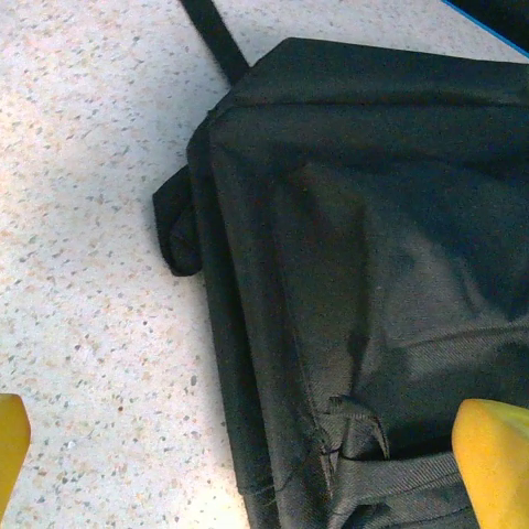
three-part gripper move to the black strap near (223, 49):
Left by 1 centimeter; up by 7 centimeters; forward by 27 centimeters
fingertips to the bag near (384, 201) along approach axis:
13 centimeters
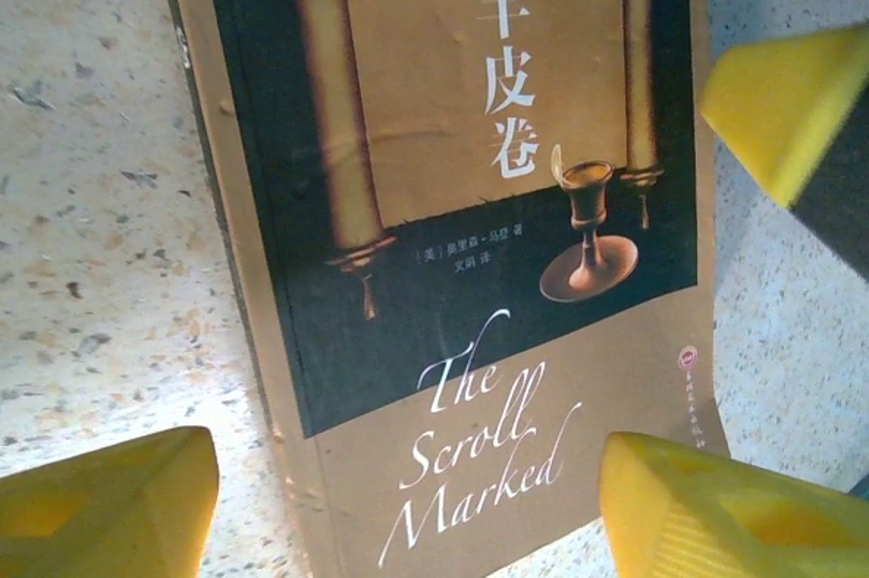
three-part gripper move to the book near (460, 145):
Right by 1 centimeter; up by 3 centimeters; forward by 7 centimeters
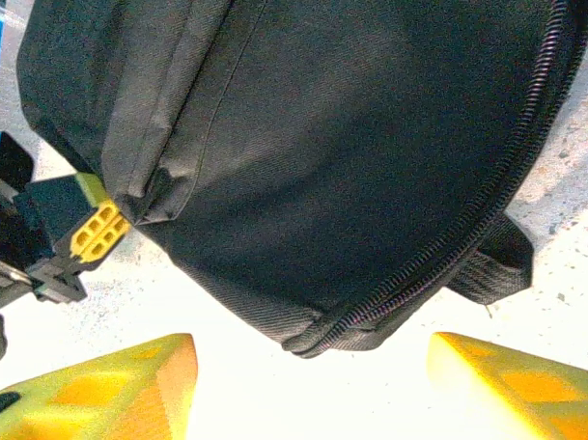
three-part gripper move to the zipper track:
Right by 7 centimeters; up by 4 centimeters; forward by 5 centimeters
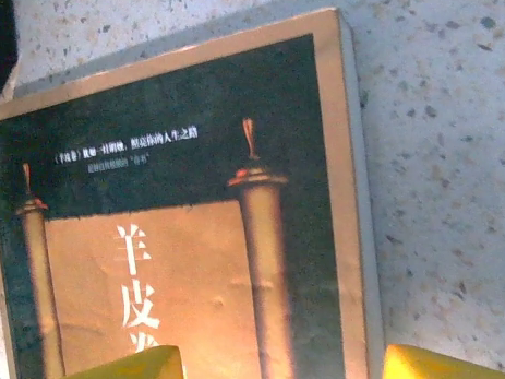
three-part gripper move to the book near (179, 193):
Left by 3 centimeters; up by 2 centimeters; forward by 5 centimeters
